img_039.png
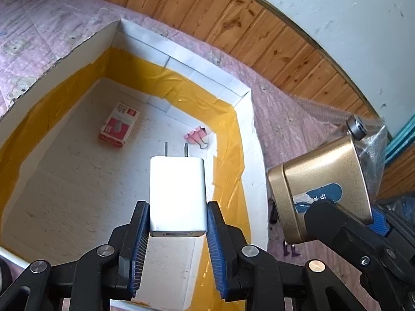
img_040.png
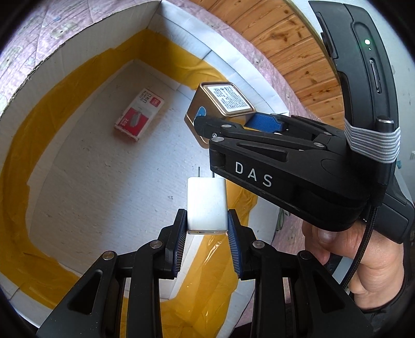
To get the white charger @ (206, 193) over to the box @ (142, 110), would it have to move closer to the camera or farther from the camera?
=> farther
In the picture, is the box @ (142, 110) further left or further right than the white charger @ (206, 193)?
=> left
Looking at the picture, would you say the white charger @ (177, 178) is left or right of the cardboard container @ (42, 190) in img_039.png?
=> right
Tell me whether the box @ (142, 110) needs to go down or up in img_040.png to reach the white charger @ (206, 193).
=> down
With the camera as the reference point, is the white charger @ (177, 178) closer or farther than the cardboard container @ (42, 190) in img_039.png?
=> closer
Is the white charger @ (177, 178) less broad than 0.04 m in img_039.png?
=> Yes
